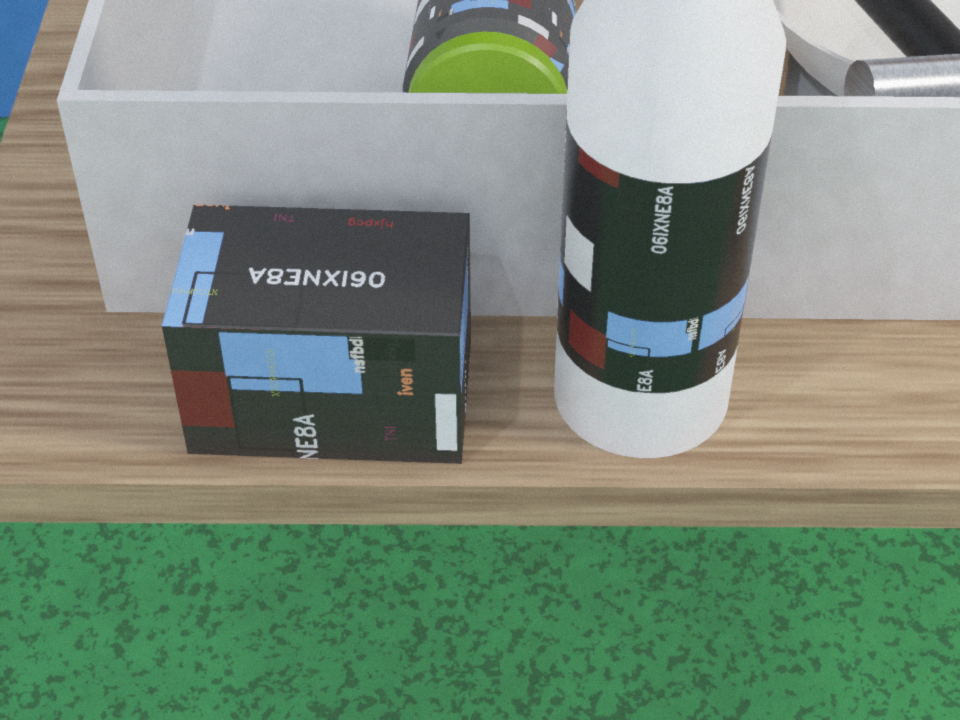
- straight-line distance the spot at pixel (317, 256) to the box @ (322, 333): 42 mm
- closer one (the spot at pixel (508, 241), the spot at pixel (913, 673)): the spot at pixel (508, 241)
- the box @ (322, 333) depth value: 626 mm
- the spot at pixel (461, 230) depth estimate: 664 mm
